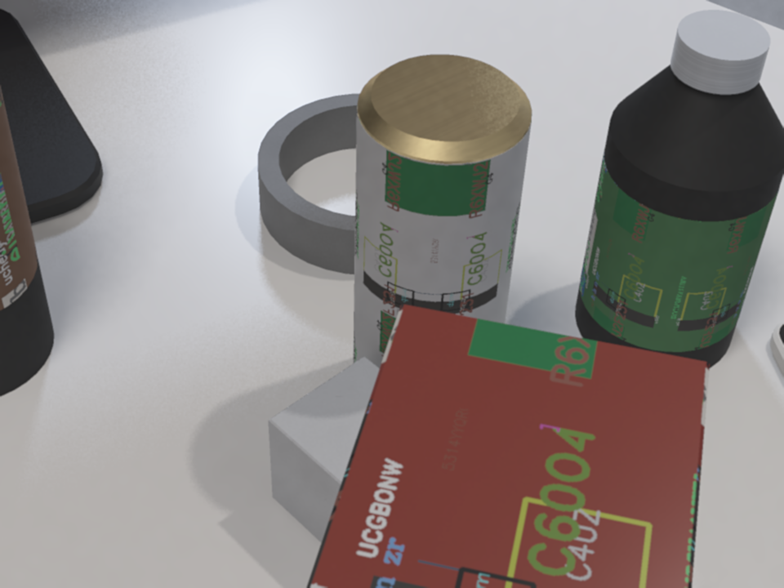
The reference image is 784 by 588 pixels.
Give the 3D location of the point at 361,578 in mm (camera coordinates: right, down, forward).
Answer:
(-5, 47, 210)

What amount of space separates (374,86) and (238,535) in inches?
6.17

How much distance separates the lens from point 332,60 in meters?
0.632

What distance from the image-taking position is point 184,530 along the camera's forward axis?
42.8 cm

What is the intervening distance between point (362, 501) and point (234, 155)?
1.223 ft

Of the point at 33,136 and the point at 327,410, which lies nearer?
the point at 327,410

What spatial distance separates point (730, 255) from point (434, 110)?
0.131 metres

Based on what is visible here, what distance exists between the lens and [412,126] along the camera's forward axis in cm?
37.2

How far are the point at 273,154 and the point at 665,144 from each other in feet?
0.595

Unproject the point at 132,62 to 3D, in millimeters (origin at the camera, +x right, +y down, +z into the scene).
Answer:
(-127, -114, 625)

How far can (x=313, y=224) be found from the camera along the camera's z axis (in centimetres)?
50.8

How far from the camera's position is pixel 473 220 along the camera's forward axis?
1.262 feet

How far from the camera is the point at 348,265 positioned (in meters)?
0.518

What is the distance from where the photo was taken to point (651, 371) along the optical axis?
24.5 cm

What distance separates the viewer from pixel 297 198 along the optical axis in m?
0.517

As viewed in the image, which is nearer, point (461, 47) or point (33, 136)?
point (33, 136)

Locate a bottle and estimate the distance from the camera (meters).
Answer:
[684,196], 0.424 meters

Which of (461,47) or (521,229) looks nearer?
(521,229)
